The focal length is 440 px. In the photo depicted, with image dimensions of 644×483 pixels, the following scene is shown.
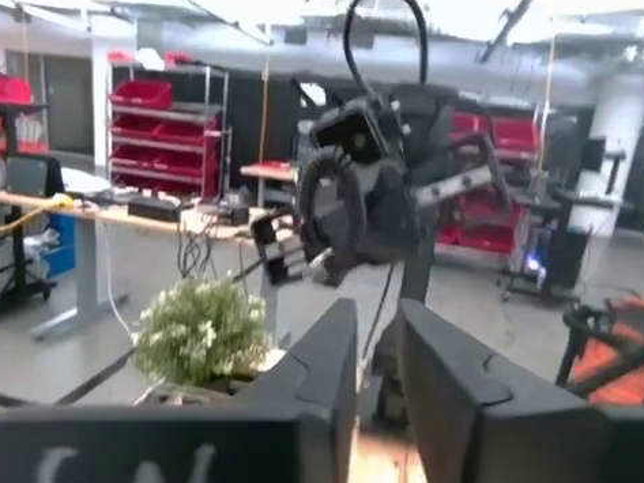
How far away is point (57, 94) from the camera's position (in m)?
5.290

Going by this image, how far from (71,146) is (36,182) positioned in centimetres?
347.0

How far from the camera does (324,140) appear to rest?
32.4 centimetres

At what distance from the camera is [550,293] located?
3.694 m

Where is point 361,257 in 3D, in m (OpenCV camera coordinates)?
(0.026, 0.011, 0.283)

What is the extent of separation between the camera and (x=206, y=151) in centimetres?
477.1

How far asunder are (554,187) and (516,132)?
1.885 ft

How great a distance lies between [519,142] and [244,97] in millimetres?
2908

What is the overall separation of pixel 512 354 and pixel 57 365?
262.3 centimetres

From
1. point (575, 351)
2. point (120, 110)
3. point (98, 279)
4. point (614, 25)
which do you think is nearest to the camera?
point (575, 351)

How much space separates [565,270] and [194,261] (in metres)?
3.130

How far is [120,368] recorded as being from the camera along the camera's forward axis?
2293 millimetres

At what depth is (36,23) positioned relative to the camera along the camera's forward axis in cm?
518.6

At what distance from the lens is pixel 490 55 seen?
4.505 metres

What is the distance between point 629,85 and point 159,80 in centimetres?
489.6

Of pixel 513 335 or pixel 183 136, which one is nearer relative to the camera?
pixel 513 335

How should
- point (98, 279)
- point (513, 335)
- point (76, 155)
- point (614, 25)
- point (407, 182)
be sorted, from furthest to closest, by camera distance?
point (76, 155)
point (614, 25)
point (513, 335)
point (98, 279)
point (407, 182)

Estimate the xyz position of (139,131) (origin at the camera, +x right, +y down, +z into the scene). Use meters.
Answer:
(-1.970, -1.193, 4.837)

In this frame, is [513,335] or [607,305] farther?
[513,335]

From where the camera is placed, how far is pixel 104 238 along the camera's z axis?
9.118 ft

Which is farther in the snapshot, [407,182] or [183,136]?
[183,136]

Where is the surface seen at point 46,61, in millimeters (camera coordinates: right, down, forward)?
(-3209, -2100, 5241)

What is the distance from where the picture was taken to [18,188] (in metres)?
2.400
